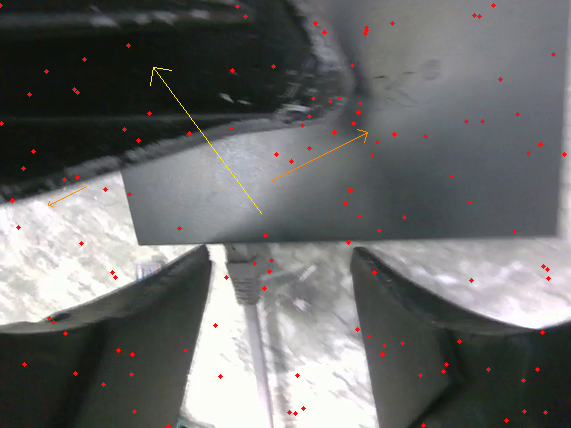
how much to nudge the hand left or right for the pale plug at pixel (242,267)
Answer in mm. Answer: Compared with the fingertips, the pale plug at pixel (242,267) sits off to the side by 17 millimeters to the left.
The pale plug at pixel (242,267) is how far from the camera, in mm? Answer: From where the picture was taken, the pale plug at pixel (242,267) is about 156 millimeters away.
